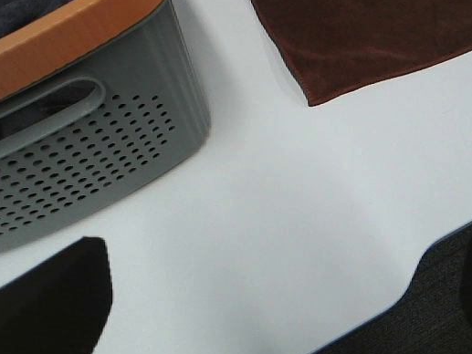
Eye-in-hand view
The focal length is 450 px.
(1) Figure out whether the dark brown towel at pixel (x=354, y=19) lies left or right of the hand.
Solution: right
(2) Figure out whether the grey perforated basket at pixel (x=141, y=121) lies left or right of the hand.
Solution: left
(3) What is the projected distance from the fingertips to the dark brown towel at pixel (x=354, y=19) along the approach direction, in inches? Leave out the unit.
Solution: 14.9
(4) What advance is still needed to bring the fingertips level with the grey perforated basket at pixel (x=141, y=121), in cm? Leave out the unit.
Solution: 20.1
